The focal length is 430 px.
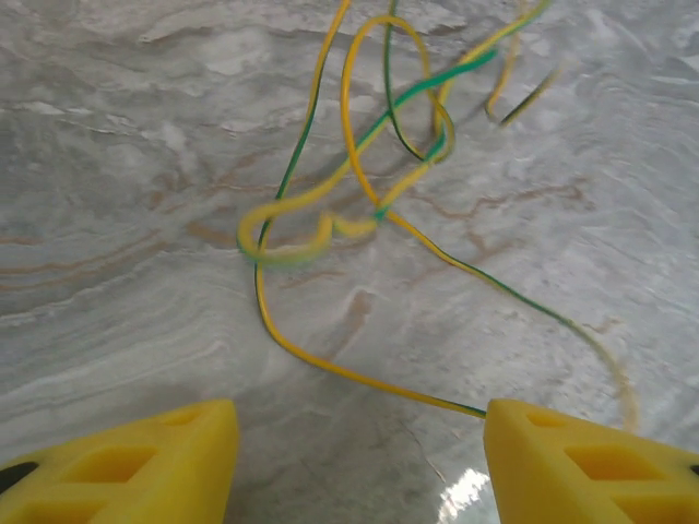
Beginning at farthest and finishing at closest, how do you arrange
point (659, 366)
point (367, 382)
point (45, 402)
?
point (659, 366) > point (367, 382) > point (45, 402)

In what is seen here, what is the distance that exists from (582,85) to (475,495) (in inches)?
6.49

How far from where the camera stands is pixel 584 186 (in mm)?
161

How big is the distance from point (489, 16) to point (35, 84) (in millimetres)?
163

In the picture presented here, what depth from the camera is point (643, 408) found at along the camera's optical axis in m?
0.137

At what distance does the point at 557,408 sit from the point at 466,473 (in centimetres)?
3.6

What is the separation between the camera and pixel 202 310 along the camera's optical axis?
0.107 meters

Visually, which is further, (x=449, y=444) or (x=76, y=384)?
(x=449, y=444)

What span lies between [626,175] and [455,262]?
9.3 cm

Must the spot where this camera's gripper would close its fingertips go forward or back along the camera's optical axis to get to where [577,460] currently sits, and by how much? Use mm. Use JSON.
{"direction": "back", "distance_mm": 22}

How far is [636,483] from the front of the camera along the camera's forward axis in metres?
0.059

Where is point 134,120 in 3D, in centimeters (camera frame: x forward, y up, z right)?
(11.6, 3.9, -6.0)

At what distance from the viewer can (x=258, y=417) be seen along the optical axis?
103 mm

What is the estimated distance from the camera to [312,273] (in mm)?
118

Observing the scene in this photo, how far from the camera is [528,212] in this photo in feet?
0.486

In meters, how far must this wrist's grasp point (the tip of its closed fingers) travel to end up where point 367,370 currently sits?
0.022

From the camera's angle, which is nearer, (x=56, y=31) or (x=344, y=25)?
(x=56, y=31)

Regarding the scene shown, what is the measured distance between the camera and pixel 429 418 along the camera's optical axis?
0.378 feet

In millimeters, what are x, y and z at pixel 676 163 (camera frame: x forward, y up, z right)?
(182, 43, 138)

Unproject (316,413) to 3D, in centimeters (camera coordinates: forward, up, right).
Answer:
(10.7, -3.8, -1.0)

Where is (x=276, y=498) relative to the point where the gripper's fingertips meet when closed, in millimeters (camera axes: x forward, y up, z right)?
(6, -20, -19)

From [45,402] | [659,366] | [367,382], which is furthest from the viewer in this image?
[659,366]

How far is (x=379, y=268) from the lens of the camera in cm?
12.5

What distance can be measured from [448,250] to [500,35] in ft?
0.336

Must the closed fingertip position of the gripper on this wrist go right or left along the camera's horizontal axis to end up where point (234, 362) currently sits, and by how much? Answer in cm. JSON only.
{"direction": "left", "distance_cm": 3.1}

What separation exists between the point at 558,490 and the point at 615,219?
130 millimetres
